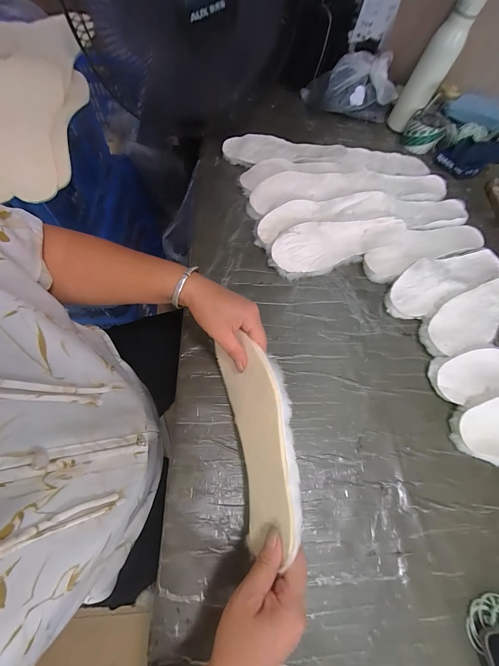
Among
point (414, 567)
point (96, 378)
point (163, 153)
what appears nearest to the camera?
point (96, 378)

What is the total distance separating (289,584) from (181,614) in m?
0.14

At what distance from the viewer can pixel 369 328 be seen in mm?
468

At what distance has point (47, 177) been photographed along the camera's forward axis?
0.42 m

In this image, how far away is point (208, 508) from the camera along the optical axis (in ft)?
1.11

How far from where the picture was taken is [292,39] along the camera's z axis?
0.49 meters

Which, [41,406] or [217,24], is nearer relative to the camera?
[41,406]

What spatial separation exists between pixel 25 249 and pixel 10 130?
0.33m

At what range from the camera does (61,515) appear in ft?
0.67

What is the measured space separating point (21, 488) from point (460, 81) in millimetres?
1008

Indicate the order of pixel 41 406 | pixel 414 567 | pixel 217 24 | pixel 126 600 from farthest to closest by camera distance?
1. pixel 217 24
2. pixel 126 600
3. pixel 414 567
4. pixel 41 406

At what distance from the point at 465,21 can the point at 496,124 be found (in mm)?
211

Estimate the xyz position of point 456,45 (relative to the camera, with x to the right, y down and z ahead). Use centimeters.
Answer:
(42.0, -58.4, 55.6)

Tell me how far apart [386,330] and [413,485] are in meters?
0.23

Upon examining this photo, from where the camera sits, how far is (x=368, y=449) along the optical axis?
38.6cm

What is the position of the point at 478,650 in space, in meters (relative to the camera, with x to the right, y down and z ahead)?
(0.251, 0.347, 0.300)

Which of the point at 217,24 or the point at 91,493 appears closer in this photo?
the point at 91,493

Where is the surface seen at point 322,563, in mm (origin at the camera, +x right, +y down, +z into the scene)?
(87, 273, 325)

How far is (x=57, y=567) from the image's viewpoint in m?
0.19

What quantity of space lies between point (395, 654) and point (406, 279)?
1.619 ft

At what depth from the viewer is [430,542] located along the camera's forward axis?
34.4 centimetres

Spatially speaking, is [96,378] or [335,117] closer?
[96,378]

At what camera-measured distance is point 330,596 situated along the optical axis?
1.024ft
